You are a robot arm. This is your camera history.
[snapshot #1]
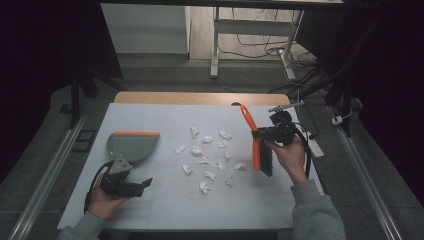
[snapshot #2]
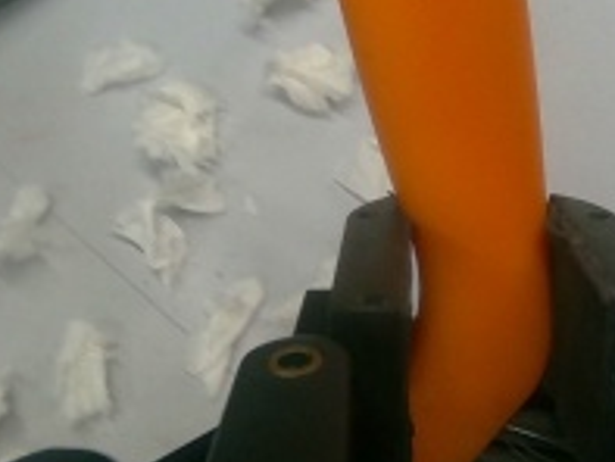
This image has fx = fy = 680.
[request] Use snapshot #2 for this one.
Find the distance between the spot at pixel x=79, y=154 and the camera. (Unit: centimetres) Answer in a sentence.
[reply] Along the camera's viewing axis, the spot at pixel x=79, y=154 is 33.0 cm out.
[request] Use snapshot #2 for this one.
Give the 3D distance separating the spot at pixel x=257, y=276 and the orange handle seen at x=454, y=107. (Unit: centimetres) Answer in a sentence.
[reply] Going straight from the spot at pixel x=257, y=276 to the orange handle seen at x=454, y=107 covers 18.9 cm.
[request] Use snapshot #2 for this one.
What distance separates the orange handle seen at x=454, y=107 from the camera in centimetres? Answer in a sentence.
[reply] From the lens, the orange handle seen at x=454, y=107 is about 8.6 cm away.
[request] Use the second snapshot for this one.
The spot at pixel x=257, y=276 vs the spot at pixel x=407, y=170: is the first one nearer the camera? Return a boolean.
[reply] false
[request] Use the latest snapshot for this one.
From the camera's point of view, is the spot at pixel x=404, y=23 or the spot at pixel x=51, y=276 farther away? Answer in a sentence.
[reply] Seen from the camera, of the spot at pixel x=51, y=276 and the spot at pixel x=404, y=23 the further one is the spot at pixel x=51, y=276.
